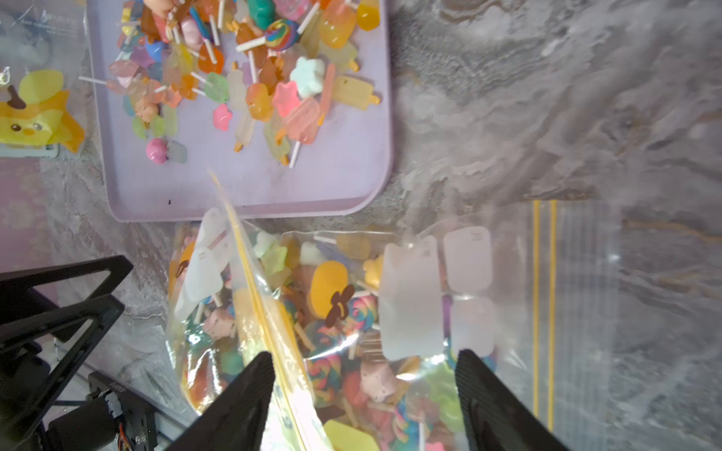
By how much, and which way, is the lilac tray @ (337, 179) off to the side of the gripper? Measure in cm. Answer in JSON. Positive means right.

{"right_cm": -1.8}

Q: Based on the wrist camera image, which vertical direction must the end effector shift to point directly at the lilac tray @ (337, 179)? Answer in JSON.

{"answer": "up"}

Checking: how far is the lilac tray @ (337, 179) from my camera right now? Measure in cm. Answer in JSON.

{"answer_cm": 17.2}

